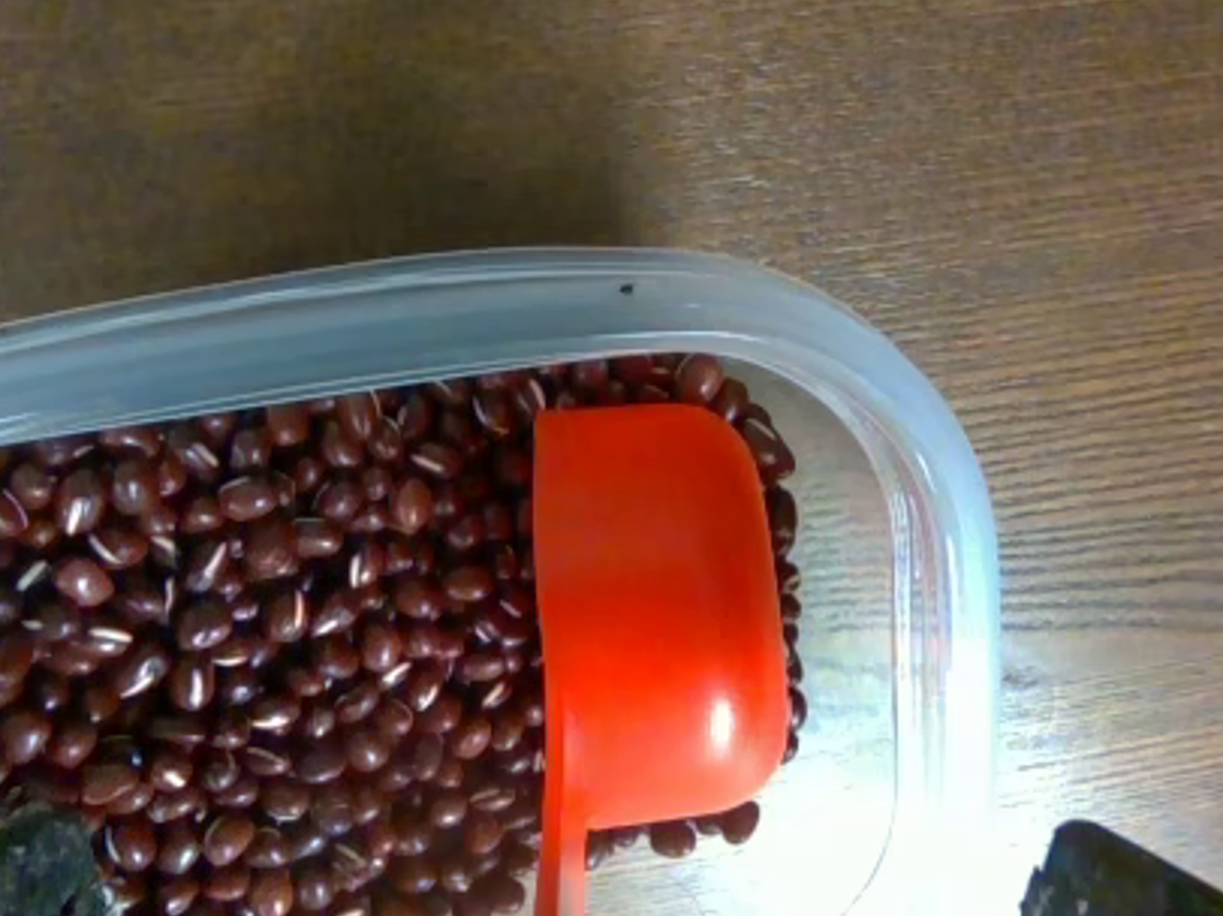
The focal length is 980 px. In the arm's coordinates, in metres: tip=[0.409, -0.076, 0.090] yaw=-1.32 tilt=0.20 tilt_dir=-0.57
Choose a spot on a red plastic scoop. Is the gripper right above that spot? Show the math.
Red plastic scoop: pixel (667, 703)
Spot straight below the gripper: (526, 638)
Error right in the image ≈ 0.015 m
Error up in the image ≈ 0.001 m
Image right, in the arm's axes = (cos(yaw), sin(yaw)) = (cos(-1.32), sin(-1.32)) = (0.248, -0.969)
Image up, in the arm's axes = (-sin(yaw), cos(yaw)) = (0.969, 0.248)
Move = error right × image right + error up × image up = 0.015 × (0.248, -0.969) + 0.001 × (0.969, 0.248) = (0.005, -0.014) m
Goal = tip + move = (0.409, -0.076) + (0.005, -0.014) = (0.414, -0.090) m
Distance to move = √(0.005² + (-0.014)²) = 0.015 m
Lined up (within 0.02 m)? 0.015 < 0.02, so yes
